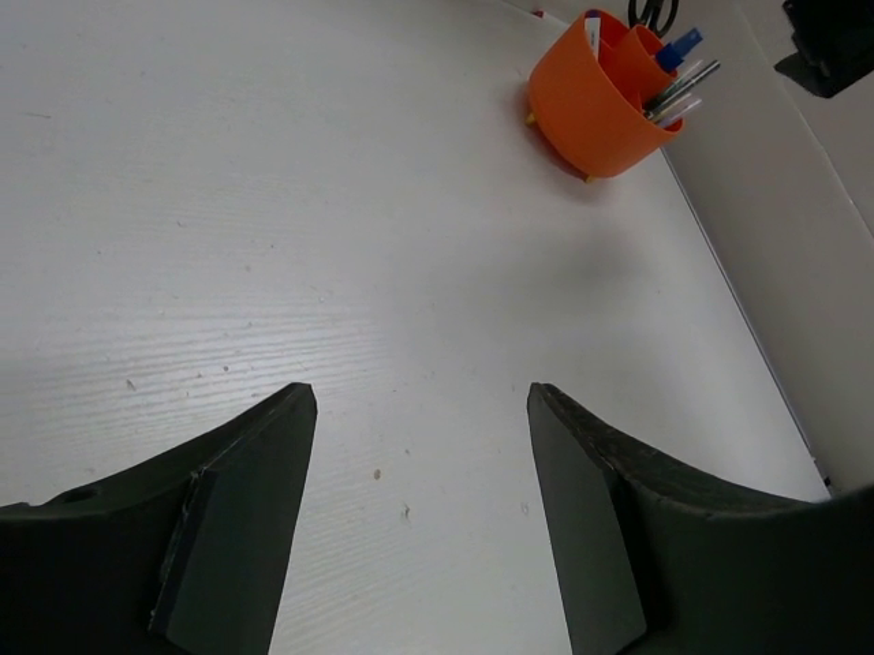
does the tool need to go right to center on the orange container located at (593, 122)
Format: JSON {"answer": true}
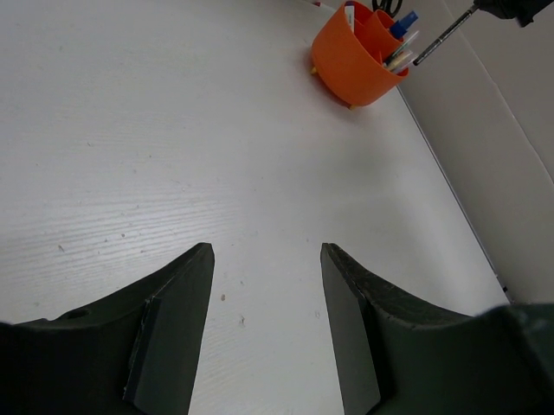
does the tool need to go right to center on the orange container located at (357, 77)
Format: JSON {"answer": true}
